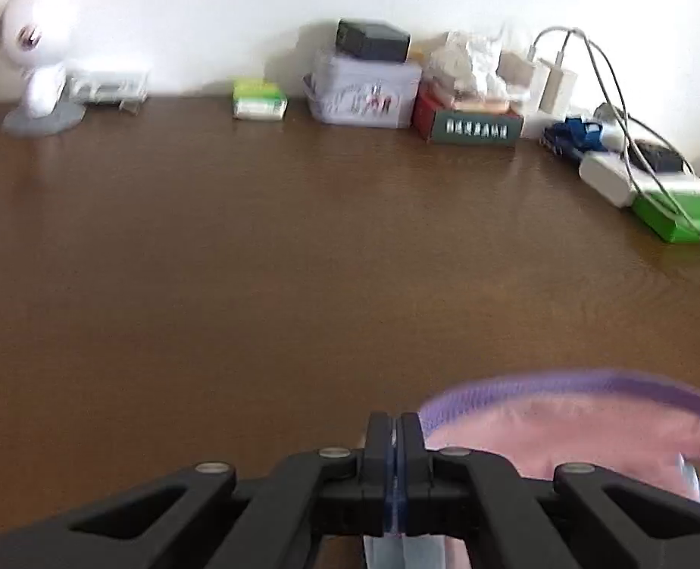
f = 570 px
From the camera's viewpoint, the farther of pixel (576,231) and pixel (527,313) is pixel (576,231).
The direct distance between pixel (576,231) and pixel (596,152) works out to 15.9 cm.
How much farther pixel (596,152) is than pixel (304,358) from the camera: 26.9 cm.
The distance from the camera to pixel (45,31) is 41.2 cm.
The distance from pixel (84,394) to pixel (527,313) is 26.4 cm.
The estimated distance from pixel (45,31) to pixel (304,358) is 37.7 cm.
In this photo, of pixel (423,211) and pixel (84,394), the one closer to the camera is pixel (84,394).
